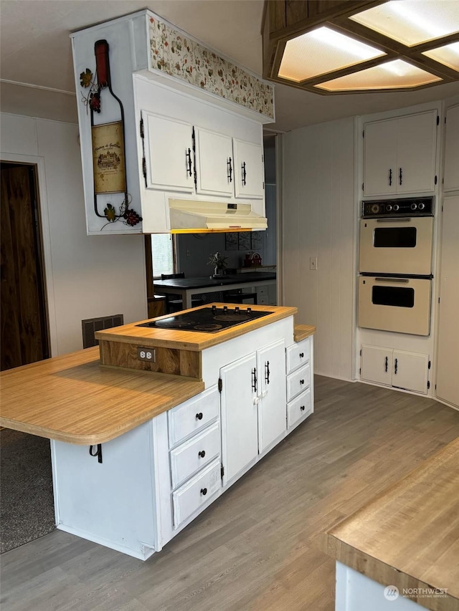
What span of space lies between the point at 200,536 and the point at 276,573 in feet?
1.43

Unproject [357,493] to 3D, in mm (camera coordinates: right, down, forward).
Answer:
(716, 1052, 2732)

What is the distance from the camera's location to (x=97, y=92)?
2529mm

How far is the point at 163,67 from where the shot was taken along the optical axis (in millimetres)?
2441

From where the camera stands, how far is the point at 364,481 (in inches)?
113

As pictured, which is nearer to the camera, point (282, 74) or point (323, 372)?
point (282, 74)

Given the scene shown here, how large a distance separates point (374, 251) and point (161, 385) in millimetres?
2740

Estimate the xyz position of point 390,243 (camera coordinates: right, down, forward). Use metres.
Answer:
(1.41, -0.54, 4.29)

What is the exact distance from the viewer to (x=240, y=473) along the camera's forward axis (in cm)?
287

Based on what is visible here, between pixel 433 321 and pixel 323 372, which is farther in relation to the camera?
pixel 323 372

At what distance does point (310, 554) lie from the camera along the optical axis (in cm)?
223

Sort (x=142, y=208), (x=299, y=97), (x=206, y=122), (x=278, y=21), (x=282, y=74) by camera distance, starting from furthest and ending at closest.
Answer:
(x=299, y=97), (x=206, y=122), (x=142, y=208), (x=282, y=74), (x=278, y=21)

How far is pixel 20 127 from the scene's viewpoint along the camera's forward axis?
3.92 meters

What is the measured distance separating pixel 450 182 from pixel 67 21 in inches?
117

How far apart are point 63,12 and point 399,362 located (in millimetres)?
3680

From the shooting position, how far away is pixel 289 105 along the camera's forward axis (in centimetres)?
388

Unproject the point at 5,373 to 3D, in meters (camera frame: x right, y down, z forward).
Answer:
(-1.20, 0.36, 2.61)

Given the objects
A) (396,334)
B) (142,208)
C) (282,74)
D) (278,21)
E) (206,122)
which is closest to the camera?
(278,21)

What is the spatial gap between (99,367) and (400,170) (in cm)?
302

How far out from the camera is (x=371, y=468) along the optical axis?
3.02m

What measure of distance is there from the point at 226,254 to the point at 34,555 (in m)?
7.43

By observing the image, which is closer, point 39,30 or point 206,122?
point 39,30

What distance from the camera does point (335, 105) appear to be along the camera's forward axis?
3930 millimetres
